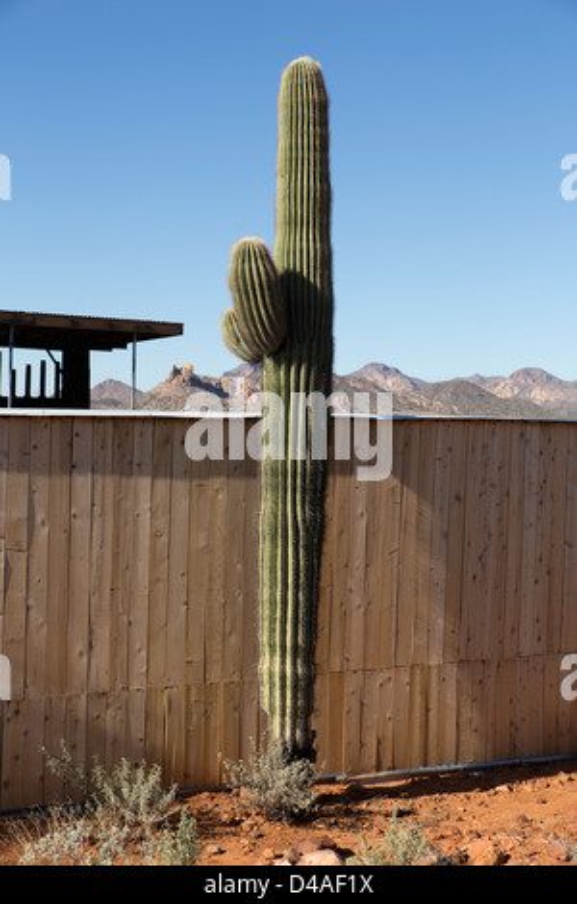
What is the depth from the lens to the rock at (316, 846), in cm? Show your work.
Edges: (297, 848), (334, 843)
True size parallel to the image plane: about 22.0 cm
Size in pixels = sqrt((334 - 297)^2 + (848 - 843)^2) = 37 px
Focal length: about 930 px
Distance = focal length * true size / size in pixels = 930 * 22.0 / 37 = 553.0 cm
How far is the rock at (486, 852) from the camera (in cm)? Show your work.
Edges: (468, 856), (503, 856)
True size parallel to the image plane: about 19.8 cm
Size in pixels = 503 - 468 = 35 px
Distance = focal length * true size / size in pixels = 930 * 19.8 / 35 = 526.1 cm
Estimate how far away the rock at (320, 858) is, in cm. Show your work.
Edges: (298, 859), (344, 859)
True size parallel to the image plane: about 24.8 cm
Size in pixels = 344 - 298 = 46 px
Distance = focal length * true size / size in pixels = 930 * 24.8 / 46 = 501.4 cm
